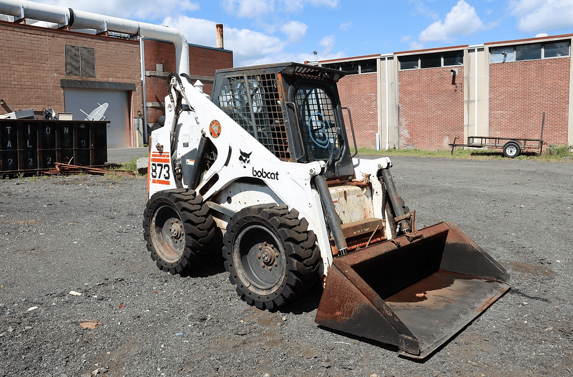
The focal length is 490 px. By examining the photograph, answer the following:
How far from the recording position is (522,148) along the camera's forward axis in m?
27.9

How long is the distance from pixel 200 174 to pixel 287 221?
70.2 inches

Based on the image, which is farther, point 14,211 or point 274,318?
point 14,211

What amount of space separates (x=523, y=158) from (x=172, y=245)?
22.8 meters

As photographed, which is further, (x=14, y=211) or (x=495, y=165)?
(x=495, y=165)

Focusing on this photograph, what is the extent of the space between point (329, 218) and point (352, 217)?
2.52ft

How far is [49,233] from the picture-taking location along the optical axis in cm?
754

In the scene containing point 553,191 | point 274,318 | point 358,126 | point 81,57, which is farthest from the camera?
point 358,126

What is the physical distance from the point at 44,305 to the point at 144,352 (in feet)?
5.08

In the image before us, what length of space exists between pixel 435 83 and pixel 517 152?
26.2 feet

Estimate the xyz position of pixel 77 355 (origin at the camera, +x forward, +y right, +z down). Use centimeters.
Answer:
(374, -159, 127)

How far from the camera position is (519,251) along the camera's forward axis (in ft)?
21.8

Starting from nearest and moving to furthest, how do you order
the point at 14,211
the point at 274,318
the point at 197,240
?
the point at 274,318, the point at 197,240, the point at 14,211

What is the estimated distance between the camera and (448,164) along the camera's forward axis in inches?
800

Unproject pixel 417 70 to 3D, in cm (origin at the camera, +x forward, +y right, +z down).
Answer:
(3173, 842, -760)

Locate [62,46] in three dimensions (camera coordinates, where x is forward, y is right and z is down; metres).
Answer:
(27.62, -12.55, -7.98)

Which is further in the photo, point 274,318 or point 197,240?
point 197,240

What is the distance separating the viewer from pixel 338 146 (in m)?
5.58

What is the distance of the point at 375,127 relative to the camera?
34031mm

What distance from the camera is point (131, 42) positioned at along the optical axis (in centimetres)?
3080

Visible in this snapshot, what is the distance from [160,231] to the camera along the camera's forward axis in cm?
590

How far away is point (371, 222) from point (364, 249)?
811 mm

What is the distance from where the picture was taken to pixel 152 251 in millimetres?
5863
